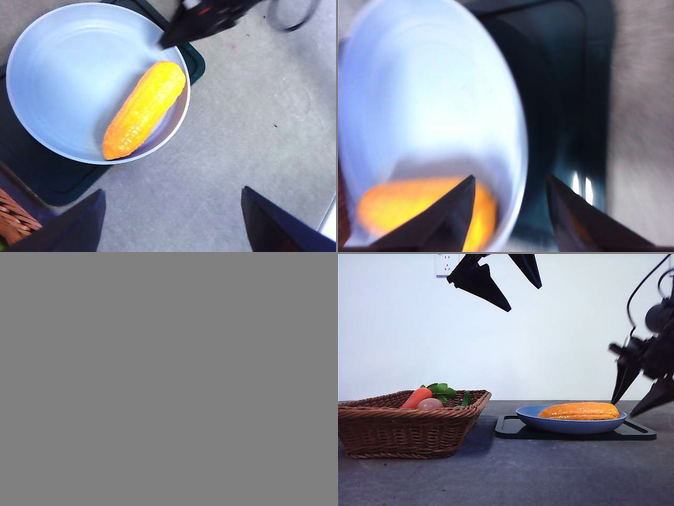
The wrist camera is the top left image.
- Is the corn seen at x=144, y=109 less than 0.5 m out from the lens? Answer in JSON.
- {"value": true}
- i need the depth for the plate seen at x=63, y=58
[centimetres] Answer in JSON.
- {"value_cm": 35.0}
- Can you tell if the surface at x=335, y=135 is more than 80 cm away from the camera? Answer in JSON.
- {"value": false}
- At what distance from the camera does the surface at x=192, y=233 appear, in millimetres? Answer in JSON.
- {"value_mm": 333}
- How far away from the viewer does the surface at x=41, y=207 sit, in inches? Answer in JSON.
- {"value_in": 11.8}
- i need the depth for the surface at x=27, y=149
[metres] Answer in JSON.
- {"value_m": 0.310}
